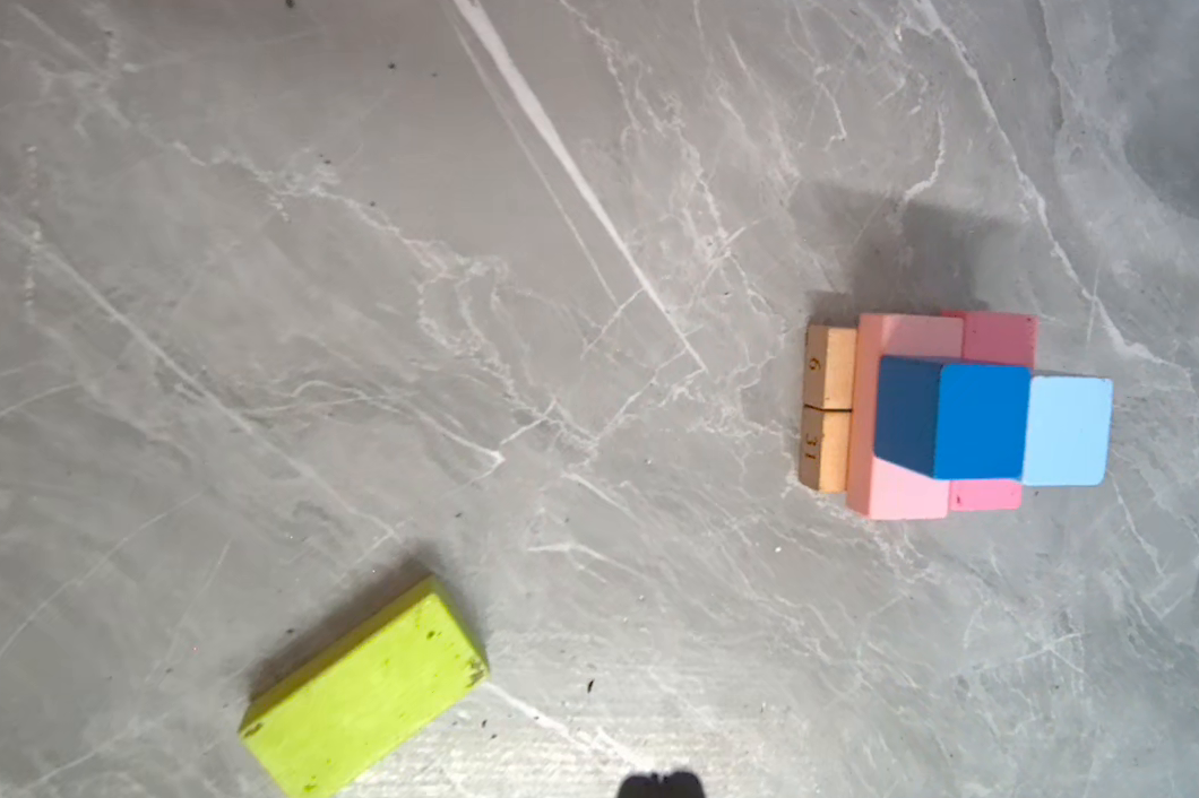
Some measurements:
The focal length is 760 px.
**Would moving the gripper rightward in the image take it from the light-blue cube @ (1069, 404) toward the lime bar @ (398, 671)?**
No

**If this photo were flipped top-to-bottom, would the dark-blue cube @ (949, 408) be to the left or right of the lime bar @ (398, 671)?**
Right

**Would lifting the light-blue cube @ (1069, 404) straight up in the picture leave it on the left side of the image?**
No

